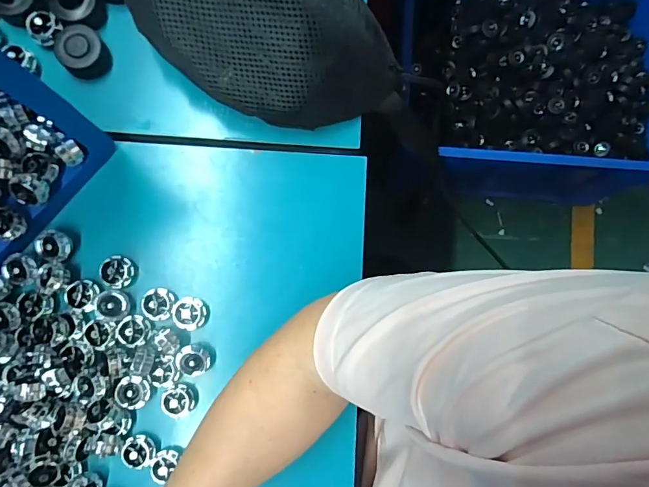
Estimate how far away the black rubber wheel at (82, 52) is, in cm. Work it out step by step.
Opposite edges: (52, 52), (110, 52)
Actual size ~ 4.7 cm
Apparent size = 110 - 52 = 58 px
Focal length ~ 440 px
Depth = focal length * actual size / apparent size = 440 * 4.7 / 58 = 35.7 cm
